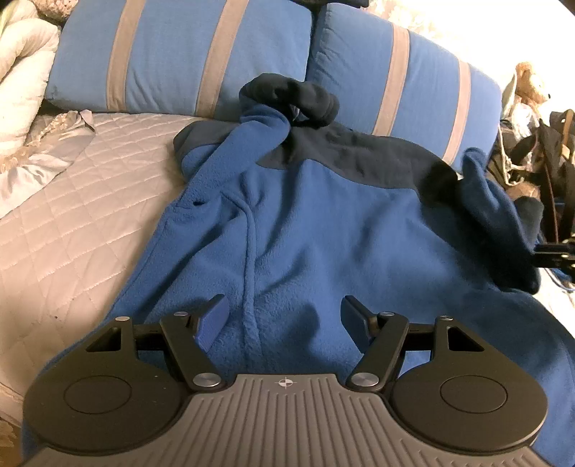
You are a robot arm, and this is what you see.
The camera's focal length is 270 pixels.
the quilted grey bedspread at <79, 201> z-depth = 23.7 centimeters
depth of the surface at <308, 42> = 43.1 centimeters
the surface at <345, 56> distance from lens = 42.6 centimeters
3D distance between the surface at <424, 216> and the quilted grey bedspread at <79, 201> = 43.2 centimeters
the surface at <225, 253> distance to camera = 20.4 centimeters
